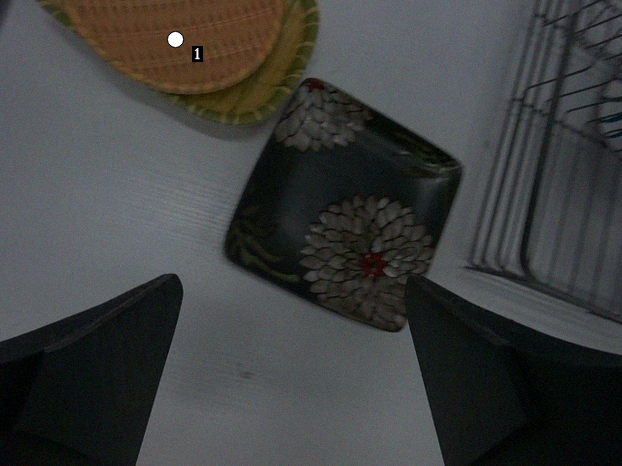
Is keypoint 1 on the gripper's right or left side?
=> Left.
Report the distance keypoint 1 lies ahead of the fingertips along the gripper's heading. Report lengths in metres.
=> About 0.254 m.
